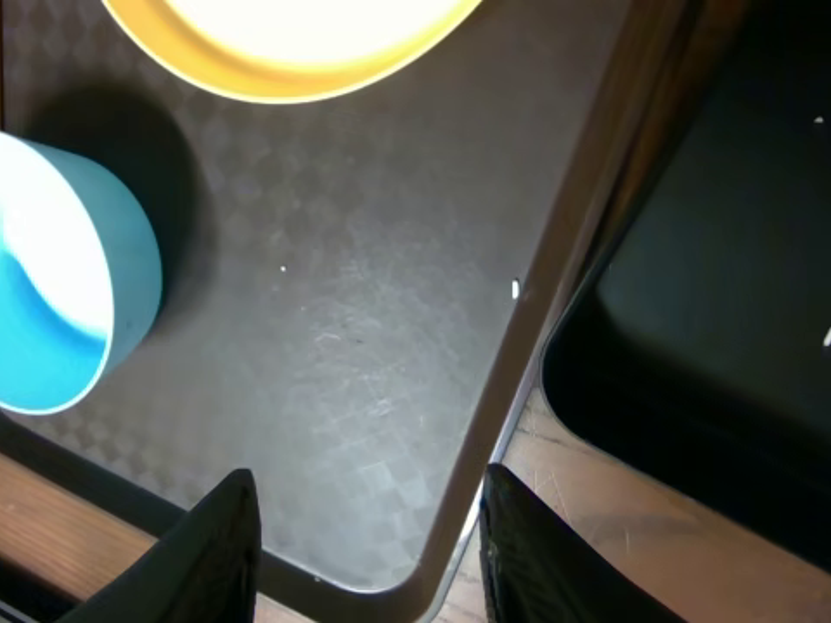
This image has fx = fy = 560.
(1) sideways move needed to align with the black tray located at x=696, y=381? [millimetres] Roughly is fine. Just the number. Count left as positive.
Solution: -117
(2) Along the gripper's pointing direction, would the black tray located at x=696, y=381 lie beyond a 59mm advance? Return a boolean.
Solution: True
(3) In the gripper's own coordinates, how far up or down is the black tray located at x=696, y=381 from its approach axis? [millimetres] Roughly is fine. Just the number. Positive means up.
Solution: -32
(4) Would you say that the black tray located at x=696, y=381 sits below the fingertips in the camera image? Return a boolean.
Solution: False
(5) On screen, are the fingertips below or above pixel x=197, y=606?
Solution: Above
